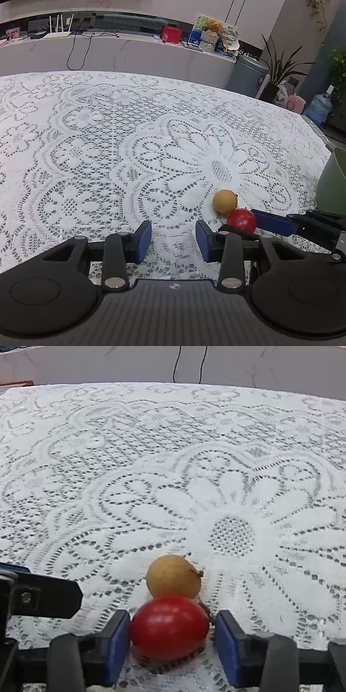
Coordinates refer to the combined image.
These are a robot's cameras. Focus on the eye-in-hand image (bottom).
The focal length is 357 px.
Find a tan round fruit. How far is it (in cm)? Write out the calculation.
Location: (171, 576)
Endpoints: (146, 575), (201, 578)
Span in pixels = √((201 - 146)² + (578 - 575)²) = 55 px
Real span ≈ 2.8 cm
Depth = focal length · real span / span in pixels = 357 · 2.8 / 55 = 18.2 cm
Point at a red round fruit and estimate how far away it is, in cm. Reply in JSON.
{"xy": [168, 624], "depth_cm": 13.3}
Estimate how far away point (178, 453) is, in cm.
30.8
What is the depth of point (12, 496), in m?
0.279
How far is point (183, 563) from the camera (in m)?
0.176
